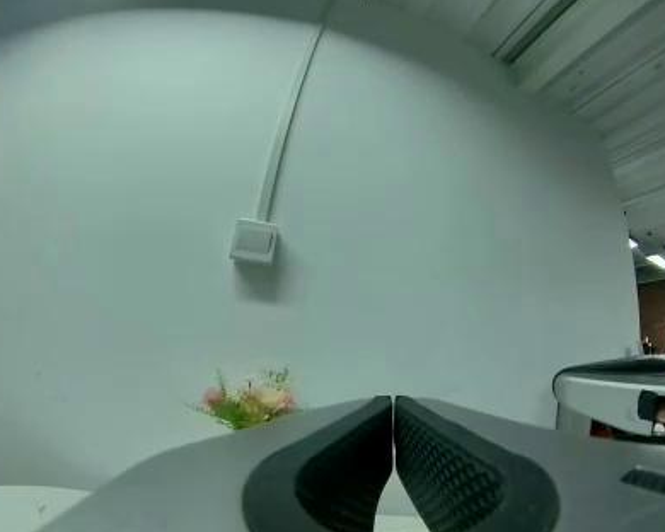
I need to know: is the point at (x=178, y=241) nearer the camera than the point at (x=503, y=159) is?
yes
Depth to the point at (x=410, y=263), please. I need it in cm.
around 63.2 cm
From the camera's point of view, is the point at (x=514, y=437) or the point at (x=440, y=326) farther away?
the point at (x=440, y=326)
